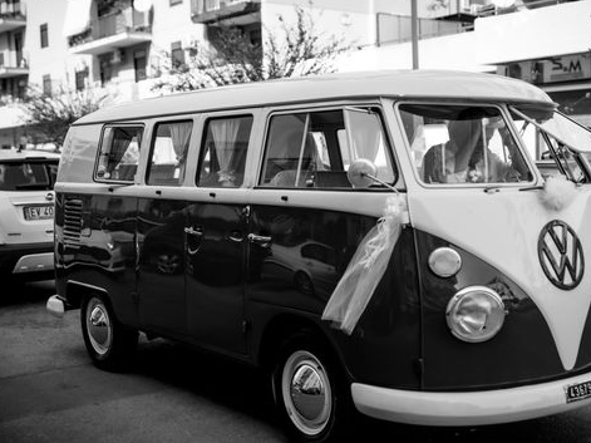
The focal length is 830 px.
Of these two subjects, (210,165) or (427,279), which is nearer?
(427,279)

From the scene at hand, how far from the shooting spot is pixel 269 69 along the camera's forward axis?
74.3ft

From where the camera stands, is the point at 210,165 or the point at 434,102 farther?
the point at 210,165

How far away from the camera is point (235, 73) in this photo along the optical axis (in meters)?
23.0

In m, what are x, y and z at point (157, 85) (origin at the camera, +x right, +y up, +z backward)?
(-3.93, 3.86, -24.05)

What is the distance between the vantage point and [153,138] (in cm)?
650

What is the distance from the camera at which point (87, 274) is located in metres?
7.28

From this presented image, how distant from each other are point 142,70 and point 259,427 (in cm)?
3876

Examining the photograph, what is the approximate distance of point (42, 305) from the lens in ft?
35.0

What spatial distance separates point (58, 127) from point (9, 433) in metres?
33.0

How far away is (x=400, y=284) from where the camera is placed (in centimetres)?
427

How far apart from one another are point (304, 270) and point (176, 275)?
1502 mm

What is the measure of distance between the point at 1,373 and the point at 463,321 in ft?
15.0

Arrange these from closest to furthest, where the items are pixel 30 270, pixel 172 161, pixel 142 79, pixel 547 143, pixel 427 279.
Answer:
pixel 427 279
pixel 547 143
pixel 172 161
pixel 30 270
pixel 142 79

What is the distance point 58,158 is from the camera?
10.9m

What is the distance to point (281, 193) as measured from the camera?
5.04 meters

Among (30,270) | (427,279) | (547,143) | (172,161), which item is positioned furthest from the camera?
(30,270)

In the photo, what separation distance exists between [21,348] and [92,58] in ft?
134

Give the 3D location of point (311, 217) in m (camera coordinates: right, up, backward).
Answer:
(0.09, 0.02, -4.78)

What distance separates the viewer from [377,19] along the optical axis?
31408mm

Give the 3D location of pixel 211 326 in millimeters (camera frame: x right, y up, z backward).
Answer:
(-568, -714, -5672)

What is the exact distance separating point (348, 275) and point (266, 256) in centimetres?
80

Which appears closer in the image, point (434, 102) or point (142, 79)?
point (434, 102)
